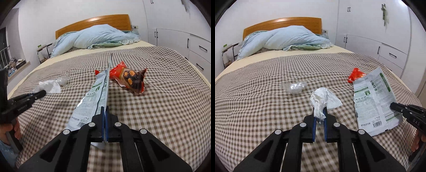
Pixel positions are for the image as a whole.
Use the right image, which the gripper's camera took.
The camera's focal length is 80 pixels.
(1) Tell me the depth offset from the pale blue duvet located at (286, 38) to the wooden headboard located at (283, 23). In metres, please. Just the number.
Solution: 0.387
(2) distance camera the point at (306, 43)
In metres, please. Just the number.
Solution: 0.760
(3) Say which is more distant from the camera: the point at (320, 142) or the checked bedspread located at (254, 112).
Solution: checked bedspread located at (254, 112)
(4) I need the actual distance from the wooden headboard located at (283, 23) to the crumpled white tissue located at (324, 98), not the on-screen one. In metres, please. Just the number.
Solution: 1.789
(5) The point at (372, 101) or the crumpled white tissue located at (324, 98), farther from camera?
Solution: point at (372, 101)
